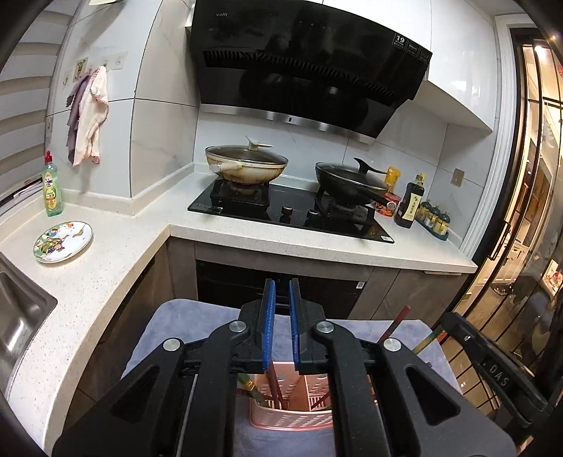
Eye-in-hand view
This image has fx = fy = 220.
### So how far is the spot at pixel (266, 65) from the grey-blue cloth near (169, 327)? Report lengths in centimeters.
The grey-blue cloth near (169, 327) lies at a distance from the spot at pixel (266, 65) of about 92.8 cm.

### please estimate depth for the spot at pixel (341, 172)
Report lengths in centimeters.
From the lens, the spot at pixel (341, 172) is about 77.7 cm away.

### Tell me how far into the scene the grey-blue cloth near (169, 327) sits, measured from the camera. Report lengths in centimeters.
The depth of the grey-blue cloth near (169, 327) is 35.6 cm.

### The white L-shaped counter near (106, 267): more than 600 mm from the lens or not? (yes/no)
No.

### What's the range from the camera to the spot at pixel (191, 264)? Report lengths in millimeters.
From the lens, the spot at pixel (191, 264) is about 652 mm away.

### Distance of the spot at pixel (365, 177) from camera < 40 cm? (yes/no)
No.

